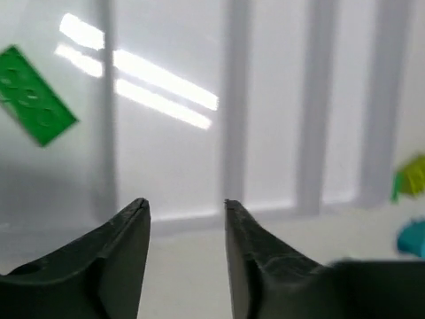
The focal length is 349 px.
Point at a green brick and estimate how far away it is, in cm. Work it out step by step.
Position in the image: (26, 96)
Opposite edges: (7, 112), (44, 81)
Size in the image = √((44 − 7)² + (112 − 81)²) = 48 px
Actual size ≈ 3.1 cm
Depth = focal length × actual size ÷ size in the image = 349 × 3.1 ÷ 48 = 22.5 cm
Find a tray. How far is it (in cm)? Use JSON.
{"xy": [228, 85], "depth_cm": 29.2}
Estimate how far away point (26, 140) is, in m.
0.25
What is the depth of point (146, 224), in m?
0.14
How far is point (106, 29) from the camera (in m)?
0.25
